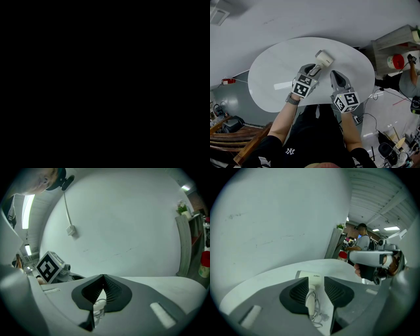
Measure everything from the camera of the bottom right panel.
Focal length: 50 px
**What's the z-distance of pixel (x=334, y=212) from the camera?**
About 50.3 centimeters.

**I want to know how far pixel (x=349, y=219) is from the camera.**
About 320.3 centimeters.

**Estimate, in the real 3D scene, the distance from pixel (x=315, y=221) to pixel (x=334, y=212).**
About 36.8 centimeters.

